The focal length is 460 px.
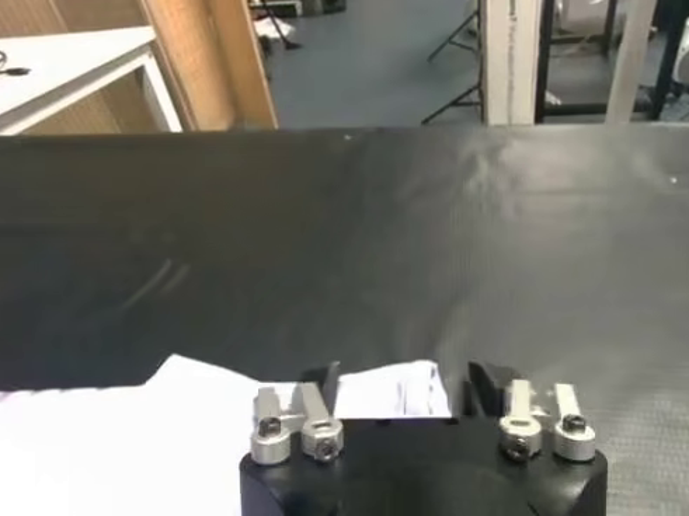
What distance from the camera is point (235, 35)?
211.2 centimetres

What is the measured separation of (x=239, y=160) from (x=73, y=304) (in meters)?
0.203

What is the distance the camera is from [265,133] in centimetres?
51.0

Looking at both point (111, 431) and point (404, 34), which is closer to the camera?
point (111, 431)

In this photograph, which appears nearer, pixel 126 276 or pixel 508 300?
pixel 508 300

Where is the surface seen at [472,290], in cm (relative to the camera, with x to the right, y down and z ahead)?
(7.9, 2.0, 27.9)

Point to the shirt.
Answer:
(385,390)

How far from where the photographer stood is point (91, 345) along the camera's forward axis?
0.302 meters

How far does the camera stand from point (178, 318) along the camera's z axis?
30.7 centimetres

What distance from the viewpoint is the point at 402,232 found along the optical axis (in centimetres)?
33.6

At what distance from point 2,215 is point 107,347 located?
0.257 meters

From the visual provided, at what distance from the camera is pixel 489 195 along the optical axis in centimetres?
35.3

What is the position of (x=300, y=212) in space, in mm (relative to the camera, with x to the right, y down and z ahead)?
(-34, -37, 379)

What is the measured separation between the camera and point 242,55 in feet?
7.074

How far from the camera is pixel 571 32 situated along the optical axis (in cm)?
290.0

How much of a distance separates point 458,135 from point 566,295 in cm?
22.5

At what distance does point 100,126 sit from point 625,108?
6.949ft

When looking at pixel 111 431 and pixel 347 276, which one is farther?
pixel 347 276
